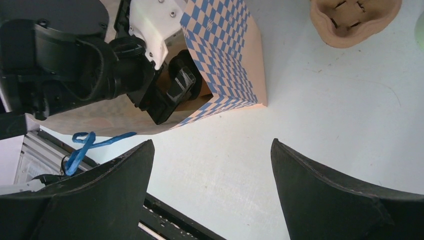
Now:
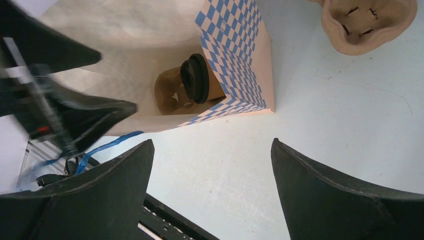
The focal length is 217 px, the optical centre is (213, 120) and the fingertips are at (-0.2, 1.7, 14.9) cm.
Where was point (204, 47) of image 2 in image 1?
[190, 48]
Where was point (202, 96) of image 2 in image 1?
[192, 93]
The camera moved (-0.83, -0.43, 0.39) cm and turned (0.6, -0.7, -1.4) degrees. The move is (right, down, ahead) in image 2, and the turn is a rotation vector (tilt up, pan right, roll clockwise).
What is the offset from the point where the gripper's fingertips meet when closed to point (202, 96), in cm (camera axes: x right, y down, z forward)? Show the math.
In image 1: (192, 93)
Lens distortion: small
Corrected for the turn = (192, 93) rotated by (-0.6, 0.7, 1.4) degrees = (195, 95)
Disparity in x = 195 - 202 = -7 px, too small to triangulate
Depth ≈ 37.1 cm
Right of the camera = (x - centre x) * depth / focal length = (202 - 213) * 37.1 / 217 = -1.9 cm
Down from the camera = (y - centre y) * depth / focal length = (96 - 120) * 37.1 / 217 = -4.1 cm
From the fingertips = (right, down, depth) - fingertips = (-1.9, -4.1, 37.1) - (-0.2, 1.7, 14.9) = (-1.7, -5.8, 22.2) cm
Between the fingers? no
